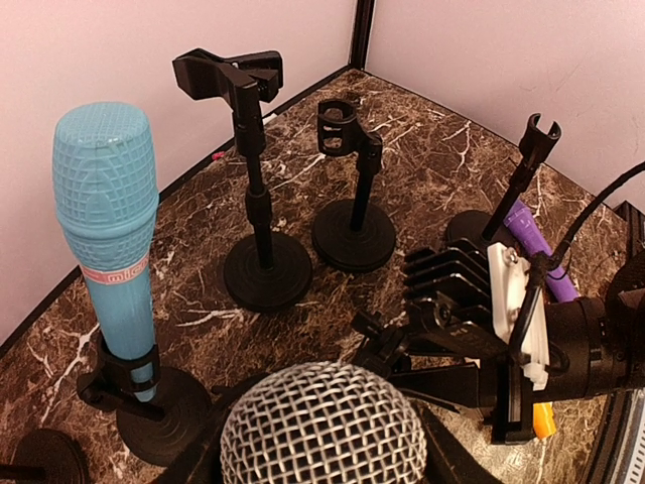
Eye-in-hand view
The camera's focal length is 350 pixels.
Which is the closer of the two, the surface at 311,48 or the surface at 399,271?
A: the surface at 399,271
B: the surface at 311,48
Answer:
A: the surface at 399,271
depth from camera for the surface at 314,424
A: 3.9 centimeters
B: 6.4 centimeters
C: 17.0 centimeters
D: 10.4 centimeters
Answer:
B: 6.4 centimeters
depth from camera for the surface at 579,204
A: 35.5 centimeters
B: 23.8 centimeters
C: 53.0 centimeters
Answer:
C: 53.0 centimeters
